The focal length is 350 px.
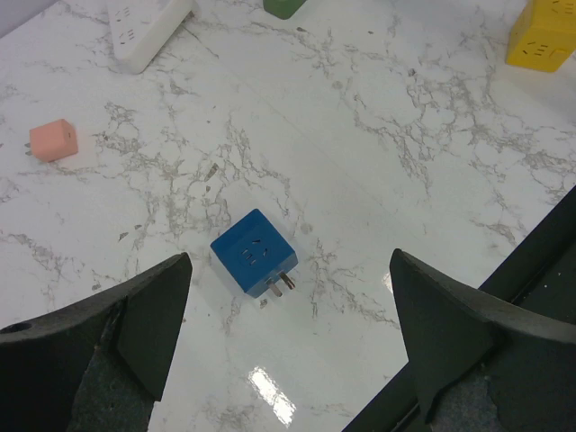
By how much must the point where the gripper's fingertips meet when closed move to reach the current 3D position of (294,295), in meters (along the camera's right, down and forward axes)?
(0.003, 0.064, 0.221)

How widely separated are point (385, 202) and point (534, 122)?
0.205 meters

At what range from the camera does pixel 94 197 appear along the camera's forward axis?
426 millimetres

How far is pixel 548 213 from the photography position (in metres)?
0.379

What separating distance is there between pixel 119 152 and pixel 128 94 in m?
0.089

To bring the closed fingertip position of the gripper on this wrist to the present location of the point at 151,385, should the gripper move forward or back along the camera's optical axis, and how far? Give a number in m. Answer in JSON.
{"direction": "back", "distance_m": 0.042}

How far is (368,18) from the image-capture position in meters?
0.481

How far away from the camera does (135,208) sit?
41.7 centimetres

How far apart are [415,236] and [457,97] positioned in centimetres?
18.8

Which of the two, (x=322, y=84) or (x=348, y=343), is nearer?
(x=348, y=343)

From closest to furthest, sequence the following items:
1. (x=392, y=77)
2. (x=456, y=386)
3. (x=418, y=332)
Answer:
(x=456, y=386) < (x=418, y=332) < (x=392, y=77)

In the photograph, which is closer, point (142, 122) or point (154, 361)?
point (154, 361)

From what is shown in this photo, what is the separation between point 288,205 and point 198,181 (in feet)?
0.372

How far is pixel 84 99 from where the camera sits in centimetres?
47.5

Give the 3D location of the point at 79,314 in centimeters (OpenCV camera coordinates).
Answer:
(-5.1, 2.3, 8.3)

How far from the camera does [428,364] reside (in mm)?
108

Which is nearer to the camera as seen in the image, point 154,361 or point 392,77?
point 154,361

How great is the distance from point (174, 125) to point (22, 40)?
298 millimetres

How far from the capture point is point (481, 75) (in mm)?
438

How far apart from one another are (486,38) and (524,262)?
0.295m

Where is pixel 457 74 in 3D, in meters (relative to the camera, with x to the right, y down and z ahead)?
(0.207, -0.180, 0.441)

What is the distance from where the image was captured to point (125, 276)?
0.391 meters

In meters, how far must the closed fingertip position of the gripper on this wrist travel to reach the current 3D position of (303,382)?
0.242

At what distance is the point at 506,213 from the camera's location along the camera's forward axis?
38.1 centimetres

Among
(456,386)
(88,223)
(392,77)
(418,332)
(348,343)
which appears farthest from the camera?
(392,77)

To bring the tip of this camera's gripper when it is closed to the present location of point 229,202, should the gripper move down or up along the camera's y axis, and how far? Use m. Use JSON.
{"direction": "up", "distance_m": 0.036}

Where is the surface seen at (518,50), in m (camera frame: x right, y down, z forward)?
(0.270, -0.199, 0.417)
